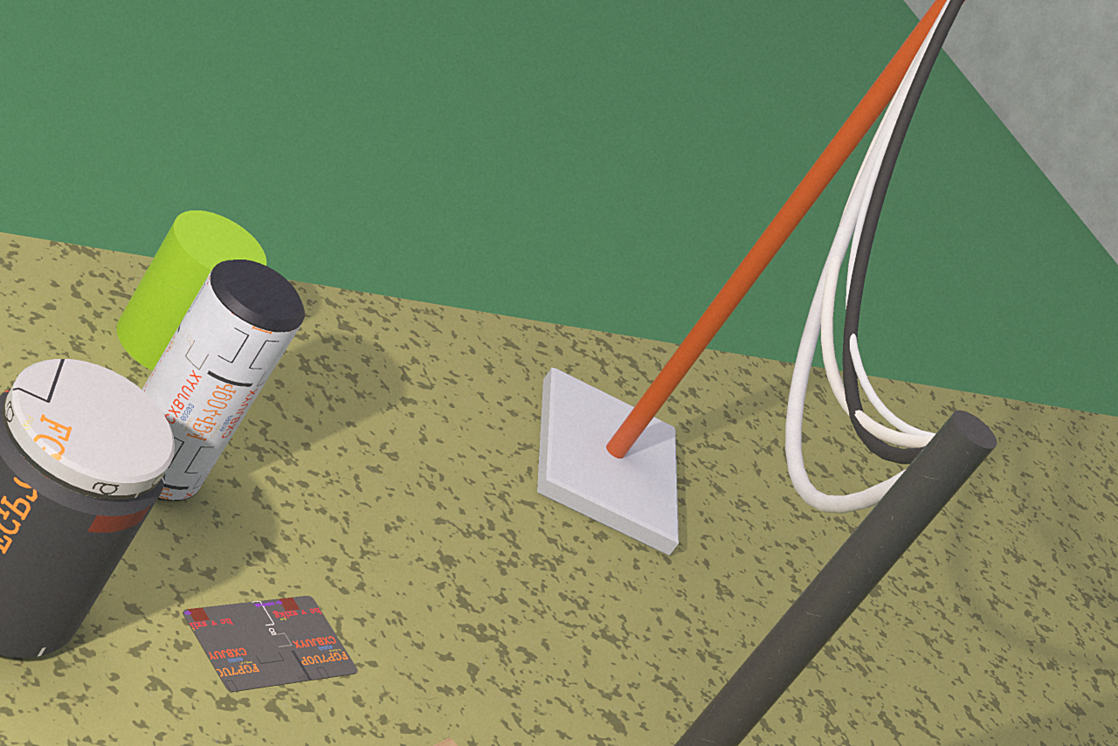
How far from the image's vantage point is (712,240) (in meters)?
3.30

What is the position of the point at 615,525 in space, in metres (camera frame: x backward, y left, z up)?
(-1.420, -0.035, -0.095)

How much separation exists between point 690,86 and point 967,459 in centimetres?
271.5

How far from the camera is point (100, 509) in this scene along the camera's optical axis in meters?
1.02

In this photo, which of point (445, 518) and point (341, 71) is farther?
point (341, 71)

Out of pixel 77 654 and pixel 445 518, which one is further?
pixel 445 518

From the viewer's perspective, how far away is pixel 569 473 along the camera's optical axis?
1.42 metres

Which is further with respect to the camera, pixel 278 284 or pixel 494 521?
pixel 494 521

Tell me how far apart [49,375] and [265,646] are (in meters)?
0.21

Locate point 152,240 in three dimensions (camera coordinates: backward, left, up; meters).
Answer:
(-2.554, 0.454, 0.148)

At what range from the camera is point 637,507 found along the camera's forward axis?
142.9 cm

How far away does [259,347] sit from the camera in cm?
115.6

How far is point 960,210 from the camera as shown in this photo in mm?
3893

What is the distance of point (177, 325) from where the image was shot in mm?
1279

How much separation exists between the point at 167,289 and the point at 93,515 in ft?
0.91

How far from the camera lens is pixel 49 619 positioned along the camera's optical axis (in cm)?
105.9

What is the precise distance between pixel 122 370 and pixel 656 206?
2057 millimetres
